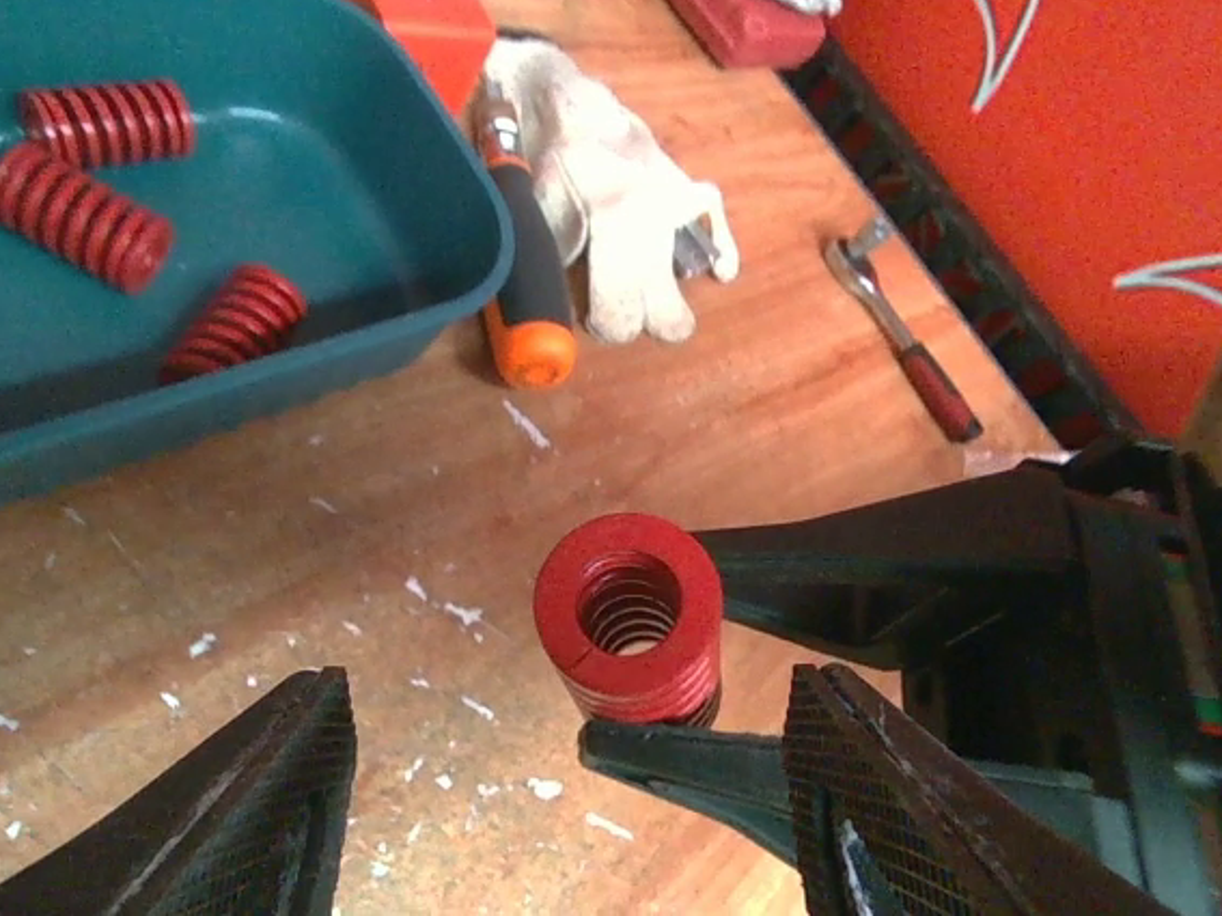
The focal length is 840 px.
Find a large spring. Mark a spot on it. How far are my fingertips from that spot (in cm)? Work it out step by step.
Where the fingertips would meet: at (568, 704), depth ≈ 9.5 cm
Large spring: at (37, 195), depth ≈ 27.3 cm
Forward = object depth − fingertip depth = 27.3 − 9.5 = 17.8 cm
Right of the fingertips ≈ -17.3 cm
Down from the fingertips ≈ -10.4 cm
Straight-line distance = √(forward² + right² + down²) = √(17.8² + (-17.3)² + (-10.4)²) = 26.9 cm
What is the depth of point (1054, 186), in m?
0.607
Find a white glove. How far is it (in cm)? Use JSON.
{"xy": [613, 195], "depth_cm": 41.0}
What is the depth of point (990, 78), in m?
0.617
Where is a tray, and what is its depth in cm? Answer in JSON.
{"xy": [9, 371], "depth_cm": 26.7}
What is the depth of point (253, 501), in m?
0.289
